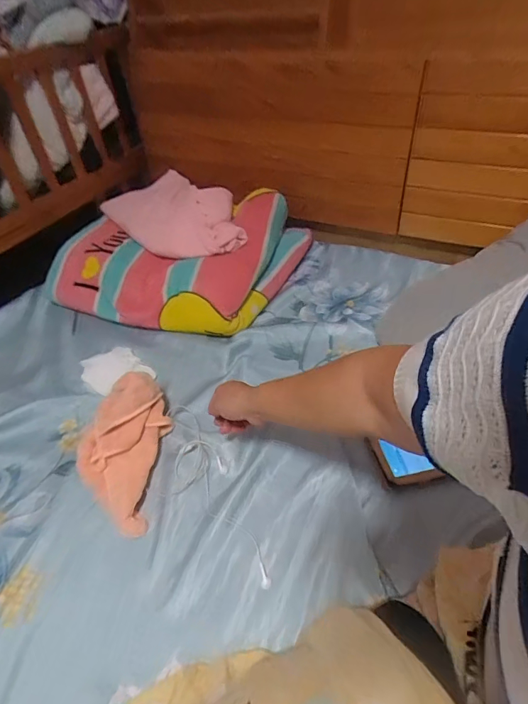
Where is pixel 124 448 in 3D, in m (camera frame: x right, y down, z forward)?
(-0.230, 0.159, 0.688)

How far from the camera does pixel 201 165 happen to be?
1.103 m

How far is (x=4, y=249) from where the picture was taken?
961 mm

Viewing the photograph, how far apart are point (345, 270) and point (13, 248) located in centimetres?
78.7

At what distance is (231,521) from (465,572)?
322 millimetres

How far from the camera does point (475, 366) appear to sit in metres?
0.222

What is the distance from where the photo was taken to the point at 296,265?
3.384 feet

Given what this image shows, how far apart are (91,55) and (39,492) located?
3.354 feet

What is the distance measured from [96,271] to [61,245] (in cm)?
18.8

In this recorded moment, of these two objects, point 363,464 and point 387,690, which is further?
point 363,464

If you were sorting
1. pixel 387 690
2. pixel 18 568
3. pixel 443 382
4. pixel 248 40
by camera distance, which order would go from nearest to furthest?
pixel 443 382, pixel 387 690, pixel 18 568, pixel 248 40

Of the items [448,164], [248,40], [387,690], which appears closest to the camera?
[387,690]

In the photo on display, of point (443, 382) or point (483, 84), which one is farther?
point (483, 84)

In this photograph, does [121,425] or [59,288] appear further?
[59,288]

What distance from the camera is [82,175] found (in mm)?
1100

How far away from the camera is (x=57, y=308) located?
0.999 metres

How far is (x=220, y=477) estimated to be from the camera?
26.44 inches

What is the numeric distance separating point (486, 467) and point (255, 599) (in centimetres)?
44.4

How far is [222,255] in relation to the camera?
918 mm

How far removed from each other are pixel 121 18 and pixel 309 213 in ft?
2.341

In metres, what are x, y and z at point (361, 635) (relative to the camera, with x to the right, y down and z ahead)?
(0.093, 0.270, 0.397)

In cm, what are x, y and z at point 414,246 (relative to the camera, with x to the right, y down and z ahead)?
(36.4, -25.4, 100.5)

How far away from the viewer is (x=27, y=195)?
997 mm
